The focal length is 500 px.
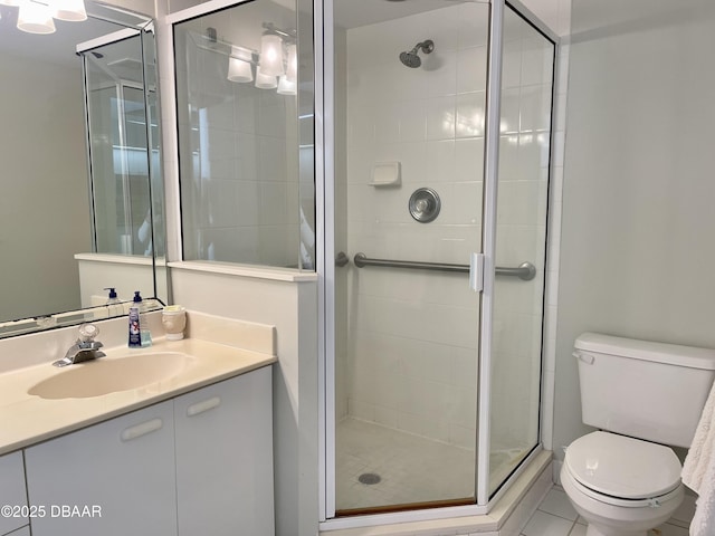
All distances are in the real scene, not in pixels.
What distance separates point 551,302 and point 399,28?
1399 millimetres

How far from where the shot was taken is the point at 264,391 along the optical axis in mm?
1684

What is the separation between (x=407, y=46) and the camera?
223 cm

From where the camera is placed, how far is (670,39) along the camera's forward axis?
1.98m

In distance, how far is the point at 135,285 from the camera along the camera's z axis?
1942mm

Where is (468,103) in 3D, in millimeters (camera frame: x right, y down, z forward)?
(459, -681, 2086)

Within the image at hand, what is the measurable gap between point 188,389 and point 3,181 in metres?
0.86

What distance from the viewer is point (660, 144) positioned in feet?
6.66

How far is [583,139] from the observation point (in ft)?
7.27

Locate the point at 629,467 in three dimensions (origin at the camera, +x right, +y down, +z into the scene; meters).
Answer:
(0.95, 0.70, 1.77)

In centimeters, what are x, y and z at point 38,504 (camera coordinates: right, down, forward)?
(-71, 53, 112)

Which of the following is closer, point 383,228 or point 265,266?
point 265,266

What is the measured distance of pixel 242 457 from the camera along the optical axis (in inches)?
63.8

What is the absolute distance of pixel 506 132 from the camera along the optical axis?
1.96 meters

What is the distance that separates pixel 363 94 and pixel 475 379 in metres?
1.27

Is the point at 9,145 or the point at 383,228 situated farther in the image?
the point at 383,228

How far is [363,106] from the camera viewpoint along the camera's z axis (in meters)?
2.12

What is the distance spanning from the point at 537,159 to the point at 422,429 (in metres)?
1.36

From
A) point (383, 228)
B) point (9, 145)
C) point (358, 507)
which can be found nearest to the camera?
point (9, 145)

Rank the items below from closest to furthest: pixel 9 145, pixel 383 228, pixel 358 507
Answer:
1. pixel 9 145
2. pixel 358 507
3. pixel 383 228

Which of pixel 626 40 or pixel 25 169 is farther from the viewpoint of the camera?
pixel 626 40

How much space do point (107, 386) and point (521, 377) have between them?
1.67m

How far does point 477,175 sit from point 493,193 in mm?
160
